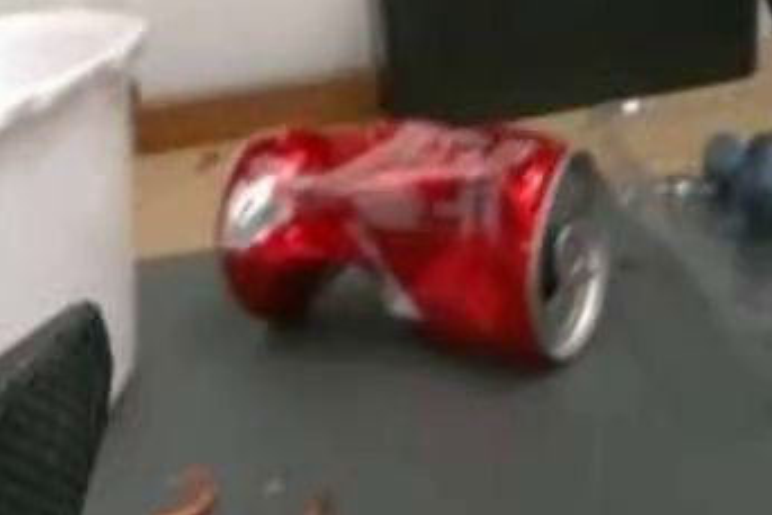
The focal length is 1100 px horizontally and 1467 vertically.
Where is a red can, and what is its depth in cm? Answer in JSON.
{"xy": [478, 223], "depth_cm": 34.9}
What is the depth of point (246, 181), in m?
0.395
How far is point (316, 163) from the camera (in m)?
0.393
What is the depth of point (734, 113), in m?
0.602
